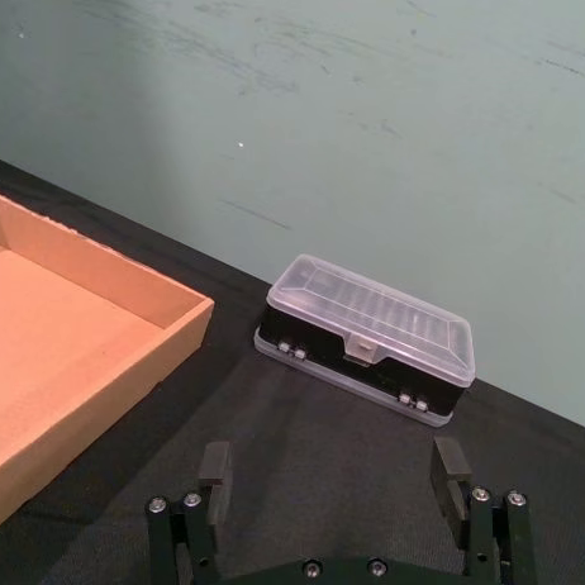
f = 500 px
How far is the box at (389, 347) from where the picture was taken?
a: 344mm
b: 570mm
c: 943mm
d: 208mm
a
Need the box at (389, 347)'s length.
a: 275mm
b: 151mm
b
